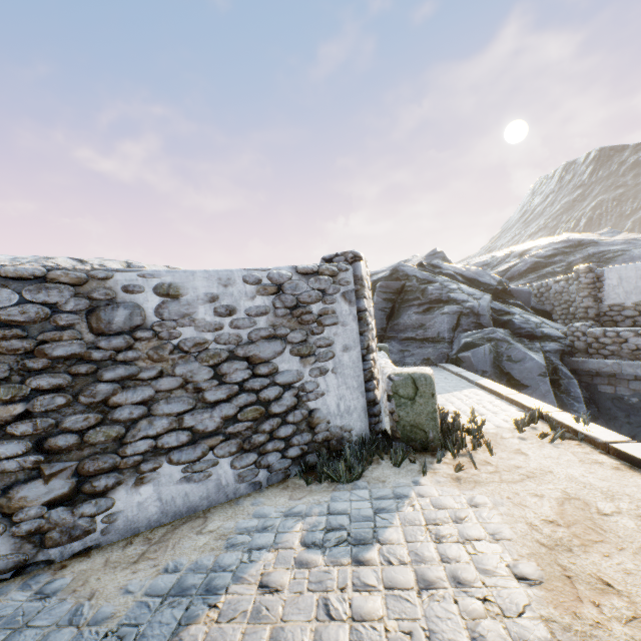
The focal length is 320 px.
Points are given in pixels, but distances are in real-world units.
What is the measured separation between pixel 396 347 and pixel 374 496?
10.9m

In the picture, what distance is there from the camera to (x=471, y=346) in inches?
461

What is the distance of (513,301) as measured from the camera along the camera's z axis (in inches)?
545

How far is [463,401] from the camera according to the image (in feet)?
24.0

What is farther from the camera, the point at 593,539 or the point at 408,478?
the point at 408,478

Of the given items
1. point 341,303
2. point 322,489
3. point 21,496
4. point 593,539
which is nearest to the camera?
point 593,539

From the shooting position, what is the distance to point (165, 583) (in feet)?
9.00

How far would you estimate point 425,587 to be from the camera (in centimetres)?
243

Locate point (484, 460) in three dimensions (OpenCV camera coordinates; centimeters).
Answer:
(223, 190, 436)

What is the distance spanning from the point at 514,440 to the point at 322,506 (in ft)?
10.6

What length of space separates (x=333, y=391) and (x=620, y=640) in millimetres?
3456

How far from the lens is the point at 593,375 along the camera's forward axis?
10695mm

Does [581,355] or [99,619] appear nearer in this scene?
[99,619]

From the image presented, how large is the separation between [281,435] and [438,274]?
1293 centimetres

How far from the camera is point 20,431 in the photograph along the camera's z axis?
3105mm

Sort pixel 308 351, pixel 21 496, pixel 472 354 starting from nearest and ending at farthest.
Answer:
pixel 21 496 → pixel 308 351 → pixel 472 354

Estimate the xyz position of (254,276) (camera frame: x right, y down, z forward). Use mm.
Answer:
(-896, -595, 4379)

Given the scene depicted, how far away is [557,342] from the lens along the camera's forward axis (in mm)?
11648

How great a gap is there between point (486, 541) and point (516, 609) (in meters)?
0.68

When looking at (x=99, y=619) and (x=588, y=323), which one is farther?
(x=588, y=323)

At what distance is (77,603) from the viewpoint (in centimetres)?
262

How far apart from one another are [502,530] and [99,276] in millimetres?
4793

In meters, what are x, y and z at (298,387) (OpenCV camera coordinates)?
(-0.31, 0.95, 4.59)
